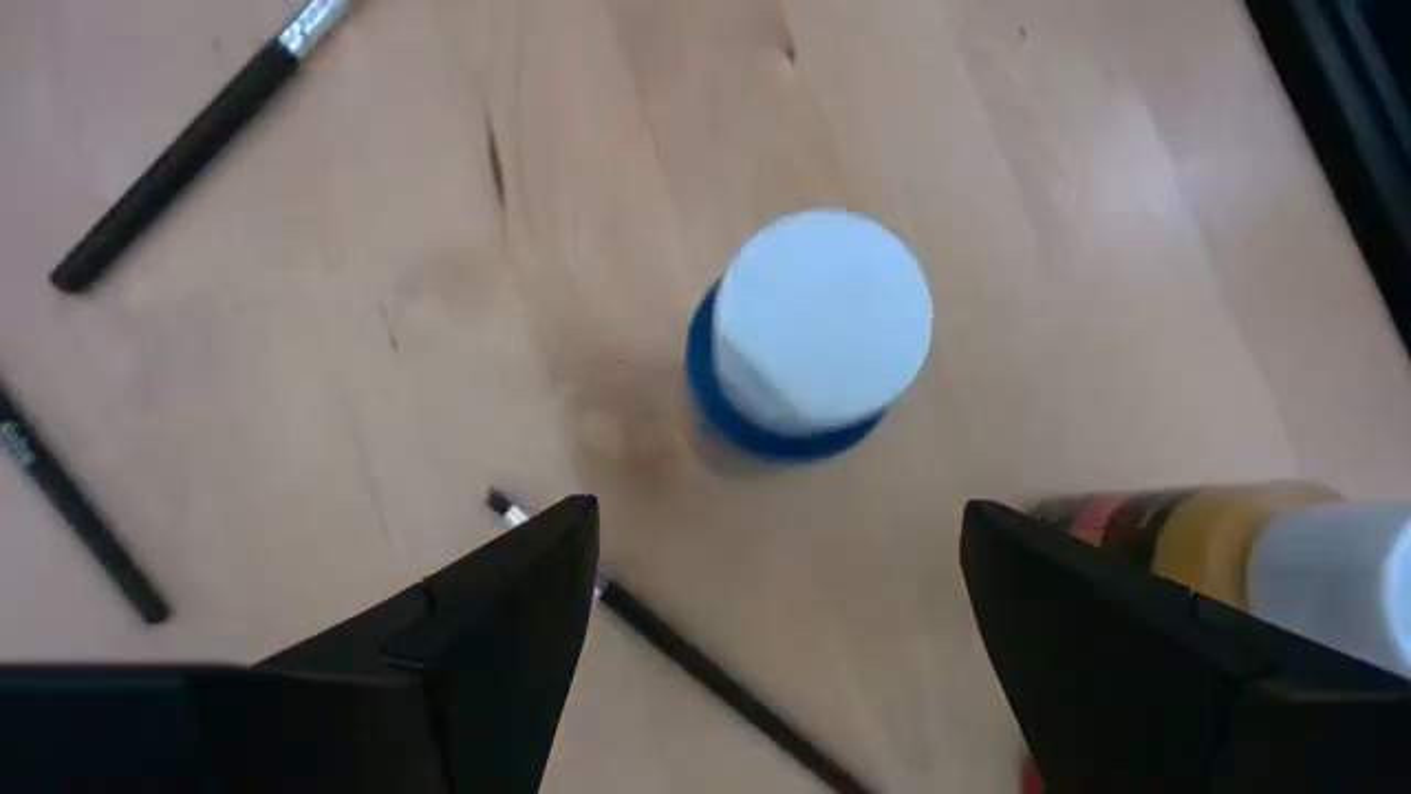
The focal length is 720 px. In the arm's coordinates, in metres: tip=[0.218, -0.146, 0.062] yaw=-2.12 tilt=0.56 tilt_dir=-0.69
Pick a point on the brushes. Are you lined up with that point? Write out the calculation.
Brushes: pixel (67, 508)
Going straight down, the gripper lands at: (729, 538)
Offset right in the picture ≈ -0.157 m
Offset up in the picture ≈ 0.007 m
Picture right, in the arm's axes = (cos(yaw), sin(yaw)) = (cos(-2.12), sin(-2.12)) = (-0.522, -0.853)
Picture up, in the arm's axes = (-sin(yaw), cos(yaw)) = (0.853, -0.522)
Move = offset right · picture right + offset up · picture up = -0.157 · (-0.522, -0.853) + 0.007 · (0.853, -0.522) = (0.088, 0.130) m
Target = tip + move = (0.218, -0.146) + (0.088, 0.130) = (0.306, -0.016) m
Length of the move = √(0.088² + 0.130²) = 0.157 m
Lined up (within 0.02 m)? 0.157 ≥ 0.02, so no
